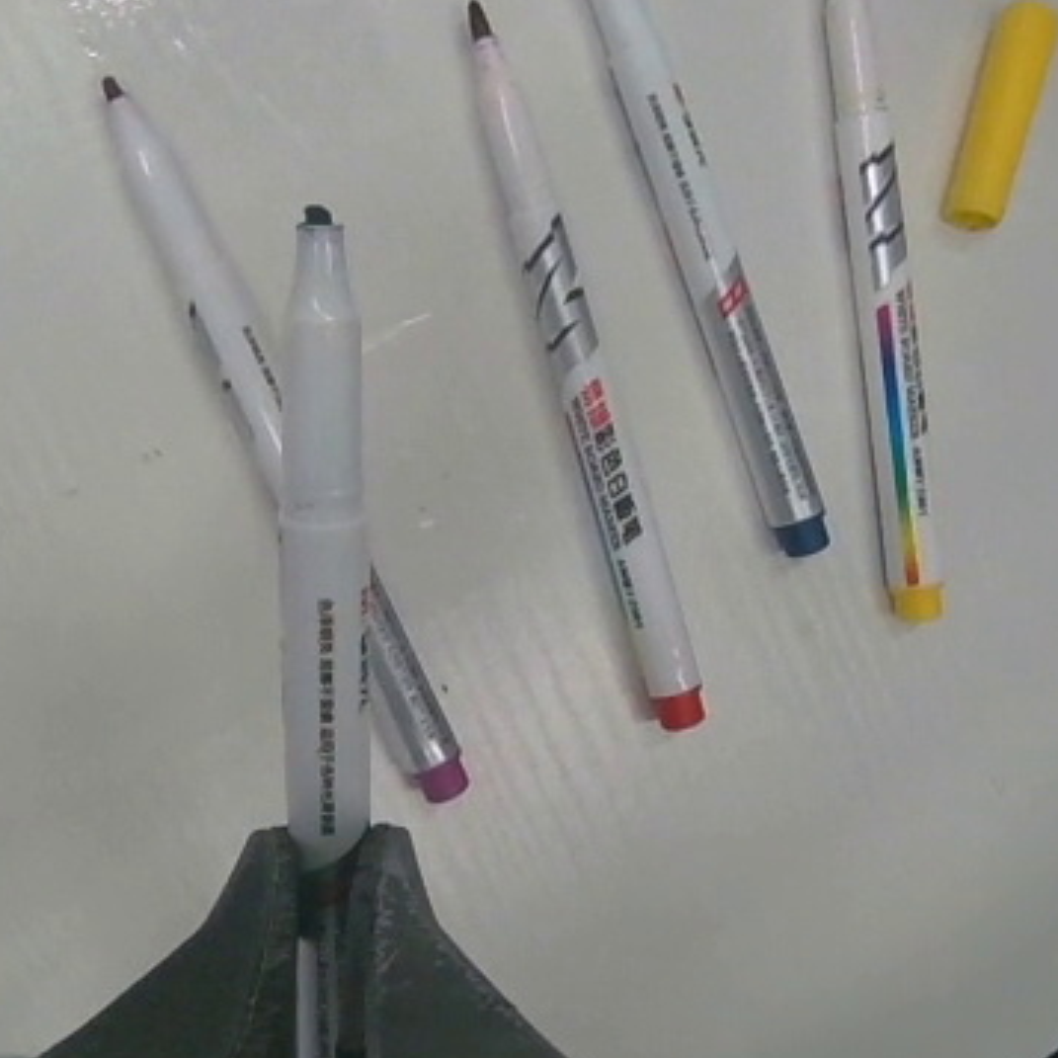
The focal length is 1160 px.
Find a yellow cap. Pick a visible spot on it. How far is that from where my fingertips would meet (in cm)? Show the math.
Where the fingertips would meet: at (336, 853), depth ≈ 14.8 cm
Yellow cap: at (1020, 42), depth ≈ 22.3 cm
Ahead = object depth - fingertip depth = 22.3 - 14.8 = 7.5 cm
Right of the fingertips ≈ 13.0 cm
Down from the fingertips ≈ -14.5 cm
Straight-line distance = √(ahead² + right² + down²) = √(7.5² + 13.0² + (-14.5)²) = 20.9 cm
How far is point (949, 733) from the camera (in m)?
0.248
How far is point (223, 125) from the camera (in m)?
0.189
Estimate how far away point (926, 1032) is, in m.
0.257
